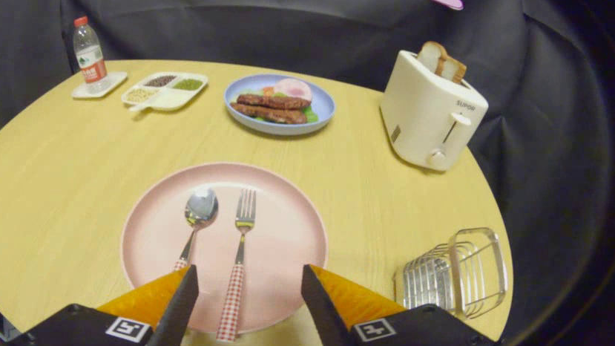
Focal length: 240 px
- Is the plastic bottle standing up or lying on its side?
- Standing upright.
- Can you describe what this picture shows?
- A robot's gripper is over a round wooden table set with a pink plate holding a spoon and fork, a blue plate of food, a divided dish, a bottle, a wire rack and a toaster with bread in it.
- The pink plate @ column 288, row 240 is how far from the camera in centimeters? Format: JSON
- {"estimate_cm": 22.8}
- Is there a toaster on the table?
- Yes, a white one.
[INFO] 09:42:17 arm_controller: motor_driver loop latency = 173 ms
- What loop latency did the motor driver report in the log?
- The motor driver reported a loop latency of 173 ms.
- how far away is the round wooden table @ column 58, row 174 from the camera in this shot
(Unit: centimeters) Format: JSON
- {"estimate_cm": 18.9}
